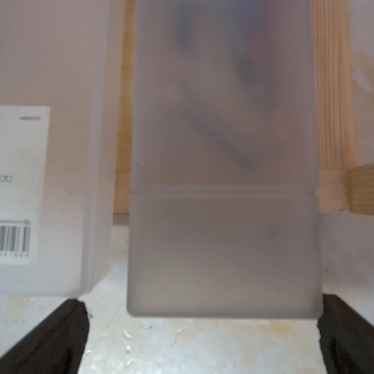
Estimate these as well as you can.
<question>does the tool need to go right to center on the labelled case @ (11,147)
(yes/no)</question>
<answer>No.</answer>
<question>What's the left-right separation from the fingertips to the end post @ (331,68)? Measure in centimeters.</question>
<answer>7.0cm right.</answer>
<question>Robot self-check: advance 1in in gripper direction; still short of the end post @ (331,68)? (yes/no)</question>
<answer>Yes.</answer>
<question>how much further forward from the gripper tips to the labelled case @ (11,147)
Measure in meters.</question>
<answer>Around 0.033m forward.</answer>
